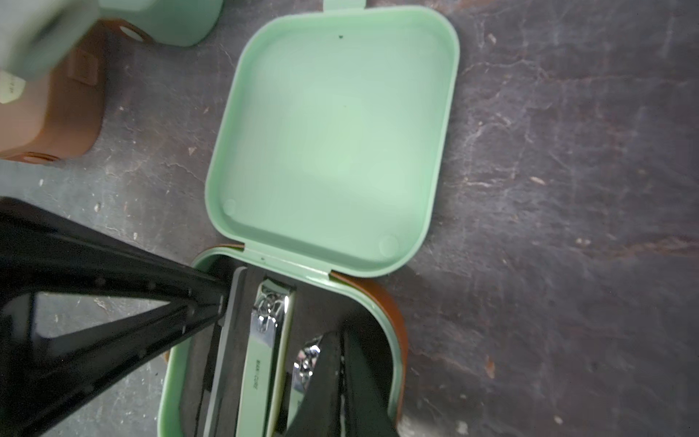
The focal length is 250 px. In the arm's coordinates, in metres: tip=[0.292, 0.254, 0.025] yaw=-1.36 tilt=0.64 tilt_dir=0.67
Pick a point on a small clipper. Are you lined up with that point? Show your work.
Small clipper: pixel (304, 362)
Spot straight below the gripper: (357, 335)
Gap right in the image ≈ -0.007 m
Gap up in the image ≈ 0.006 m (measured in the arm's xy plane; from this camera angle, the point appears below the landing spot)
Image right, in the arm's axes = (cos(yaw), sin(yaw)) = (cos(-1.36), sin(-1.36)) = (0.209, -0.978)
Image up, in the arm's axes = (-sin(yaw), cos(yaw)) = (0.978, 0.209)
Move = gap right * image right + gap up * image up = -0.007 * (0.209, -0.978) + 0.006 * (0.978, 0.209) = (0.004, 0.008) m
Target = tip + move = (0.292, 0.254) + (0.004, 0.008) = (0.296, 0.262) m
Length of the move = sqrt(0.004^2 + 0.008^2) = 0.009 m
Lined up (within 0.02 m)? 0.009 < 0.02, so yes
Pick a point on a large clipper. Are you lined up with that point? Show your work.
Large clipper: pixel (265, 351)
Spot straight below the gripper: (357, 335)
Gap right in the image ≈ -0.038 m
Gap up in the image ≈ -0.005 m
Image right, in the arm's axes = (cos(yaw), sin(yaw)) = (cos(-1.36), sin(-1.36)) = (0.209, -0.978)
Image up, in the arm's axes = (-sin(yaw), cos(yaw)) = (0.978, 0.209)
Move = gap right * image right + gap up * image up = -0.038 * (0.209, -0.978) + (-0.005) * (0.978, 0.209) = (-0.013, 0.036) m
Target = tip + move = (0.292, 0.254) + (-0.013, 0.036) = (0.279, 0.290) m
Length of the move = sqrt((-0.013)^2 + 0.036^2) = 0.038 m
Lined up (within 0.02 m)? 0.038 >= 0.02, so no
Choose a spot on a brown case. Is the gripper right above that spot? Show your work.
Brown case: pixel (56, 114)
Spot straight below the gripper: (357, 335)
Gap right in the image ≈ -0.200 m
Gap up in the image ≈ 0.115 m
Image right, in the arm's axes = (cos(yaw), sin(yaw)) = (cos(-1.36), sin(-1.36)) = (0.209, -0.978)
Image up, in the arm's axes = (-sin(yaw), cos(yaw)) = (0.978, 0.209)
Move = gap right * image right + gap up * image up = -0.200 * (0.209, -0.978) + 0.115 * (0.978, 0.209) = (0.071, 0.220) m
Target = tip + move = (0.292, 0.254) + (0.071, 0.220) = (0.363, 0.474) m
Length of the move = sqrt(0.071^2 + 0.220^2) = 0.231 m
Lined up (within 0.02 m)? 0.231 >= 0.02, so no
